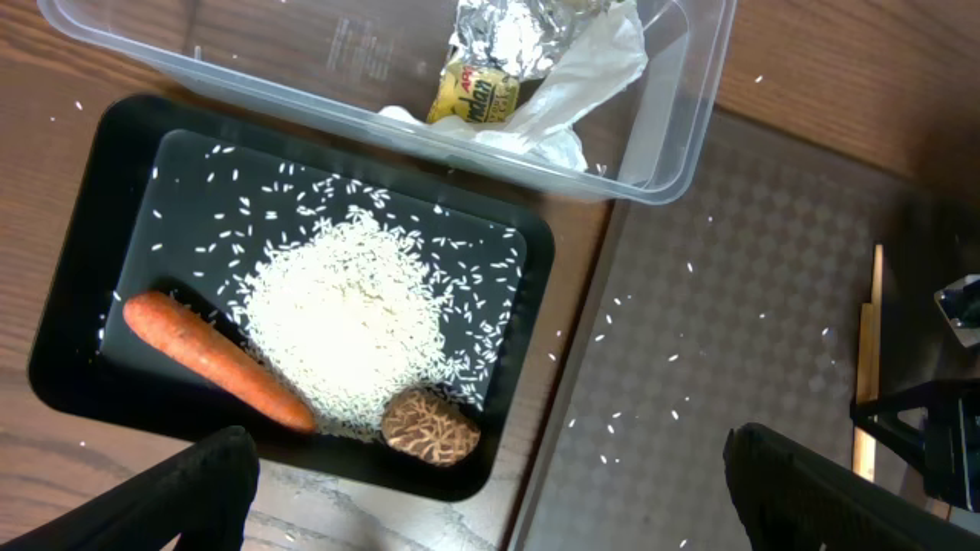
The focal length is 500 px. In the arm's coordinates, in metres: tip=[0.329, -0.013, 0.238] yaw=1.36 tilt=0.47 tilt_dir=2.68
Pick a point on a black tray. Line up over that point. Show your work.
Black tray: pixel (103, 377)
Spot straight below the gripper: (445, 324)
Offset right in the image ≈ -0.219 m
Offset up in the image ≈ -0.036 m
Image right, in the arm's axes = (cos(yaw), sin(yaw)) = (cos(1.36), sin(1.36)) = (0.209, 0.978)
Image up, in the arm's axes = (-sin(yaw), cos(yaw)) = (-0.978, 0.209)
Move = offset right * image right + offset up * image up = -0.219 * (0.209, 0.978) + (-0.036) * (-0.978, 0.209) = (-0.011, -0.222) m
Goal = tip + move = (0.329, -0.013) + (-0.011, -0.222) = (0.318, -0.235) m
Length of the move = sqrt((-0.011)^2 + (-0.222)^2) = 0.222 m
Lined up already (within 0.02 m)? 0.222 >= 0.02, so no
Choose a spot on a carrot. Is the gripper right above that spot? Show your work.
Carrot: pixel (164, 323)
Spot straight below the gripper: (445, 324)
Offset right in the image ≈ -0.169 m
Offset up in the image ≈ 0.002 m
Image right, in the arm's axes = (cos(yaw), sin(yaw)) = (cos(1.36), sin(1.36)) = (0.209, 0.978)
Image up, in the arm's axes = (-sin(yaw), cos(yaw)) = (-0.978, 0.209)
Move = offset right * image right + offset up * image up = -0.169 * (0.209, 0.978) + 0.002 * (-0.978, 0.209) = (-0.037, -0.165) m
Goal = tip + move = (0.329, -0.013) + (-0.037, -0.165) = (0.292, -0.178) m
Length of the move = sqrt((-0.037)^2 + (-0.165)^2) = 0.169 m
Lined up (within 0.02 m)? 0.169 >= 0.02, so no
